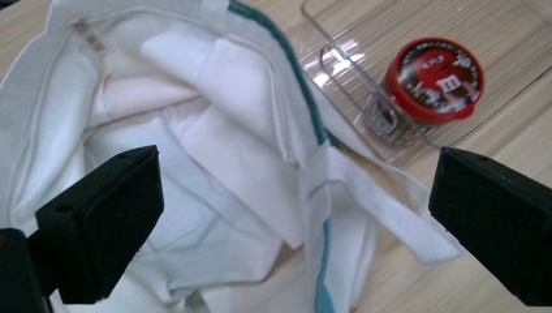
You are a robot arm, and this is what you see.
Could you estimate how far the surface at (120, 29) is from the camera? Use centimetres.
The camera sees the surface at (120, 29) at a depth of 25.9 cm.
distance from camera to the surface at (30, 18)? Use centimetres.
The surface at (30, 18) is at a depth of 32.5 cm.
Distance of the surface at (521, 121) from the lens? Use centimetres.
The z-distance from the camera to the surface at (521, 121) is 27.6 cm.
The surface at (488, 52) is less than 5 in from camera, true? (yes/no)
no
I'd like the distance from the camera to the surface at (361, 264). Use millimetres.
The surface at (361, 264) is at a depth of 193 mm.
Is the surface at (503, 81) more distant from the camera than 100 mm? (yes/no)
yes
